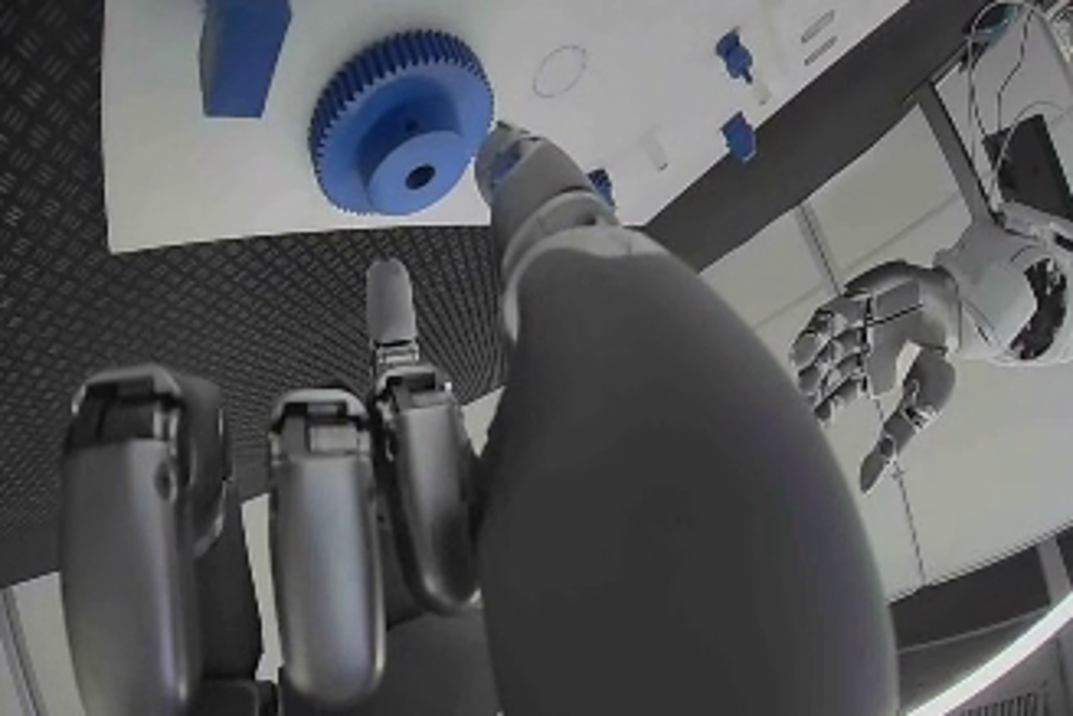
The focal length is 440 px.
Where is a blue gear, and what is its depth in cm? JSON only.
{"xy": [404, 119], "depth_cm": 11.6}
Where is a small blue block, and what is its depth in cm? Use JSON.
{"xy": [240, 14], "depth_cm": 5.9}
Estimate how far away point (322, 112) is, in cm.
11.3
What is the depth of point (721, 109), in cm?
25.8
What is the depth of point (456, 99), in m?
0.13
